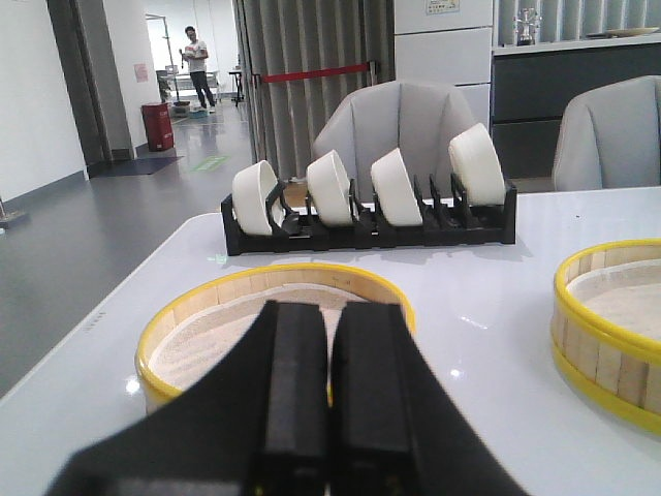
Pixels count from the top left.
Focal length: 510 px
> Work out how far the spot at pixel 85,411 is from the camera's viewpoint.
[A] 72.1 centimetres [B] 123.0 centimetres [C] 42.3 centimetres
C
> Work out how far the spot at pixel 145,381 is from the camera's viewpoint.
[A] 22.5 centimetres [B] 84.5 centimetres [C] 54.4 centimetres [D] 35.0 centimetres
D
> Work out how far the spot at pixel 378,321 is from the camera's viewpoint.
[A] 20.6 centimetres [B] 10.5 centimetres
B
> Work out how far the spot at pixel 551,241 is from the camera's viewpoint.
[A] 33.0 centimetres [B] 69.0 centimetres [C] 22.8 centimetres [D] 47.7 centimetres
B
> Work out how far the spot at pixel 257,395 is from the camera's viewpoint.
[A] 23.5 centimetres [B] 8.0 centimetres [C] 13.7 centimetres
B
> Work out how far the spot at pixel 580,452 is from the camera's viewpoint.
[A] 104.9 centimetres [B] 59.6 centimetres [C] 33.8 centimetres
C
